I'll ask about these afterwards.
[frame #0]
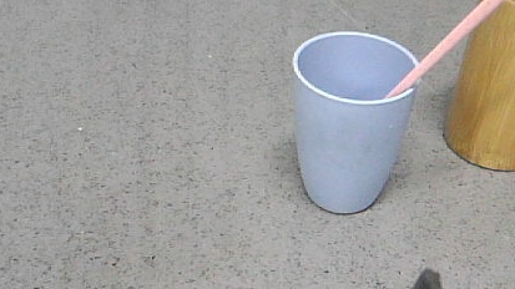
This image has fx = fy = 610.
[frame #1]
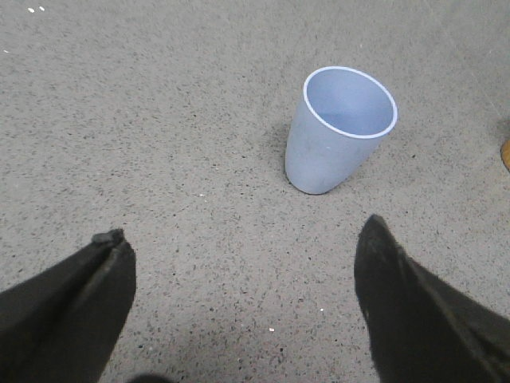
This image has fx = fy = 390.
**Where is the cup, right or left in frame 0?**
right

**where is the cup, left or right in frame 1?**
right

